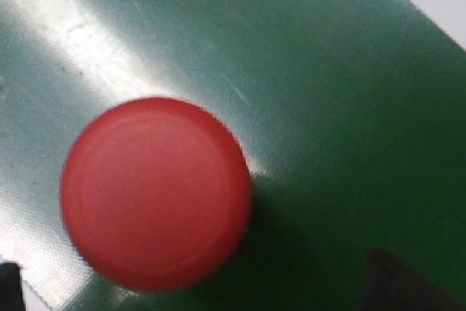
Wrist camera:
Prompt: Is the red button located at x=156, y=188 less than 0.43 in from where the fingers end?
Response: No

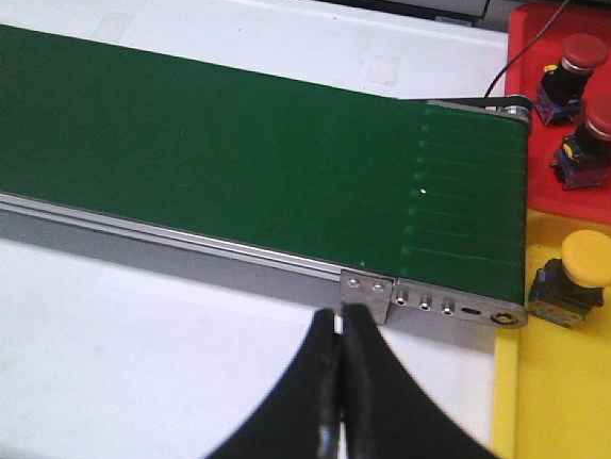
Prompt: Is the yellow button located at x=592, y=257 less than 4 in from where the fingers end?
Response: No

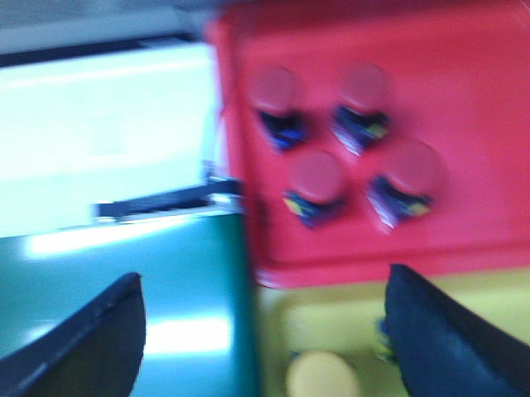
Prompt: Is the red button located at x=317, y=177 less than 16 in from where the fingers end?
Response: Yes

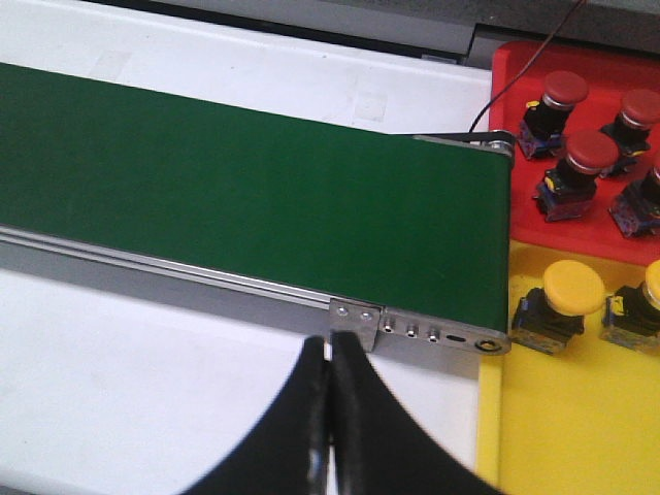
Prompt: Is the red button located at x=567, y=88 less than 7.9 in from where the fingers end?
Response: No

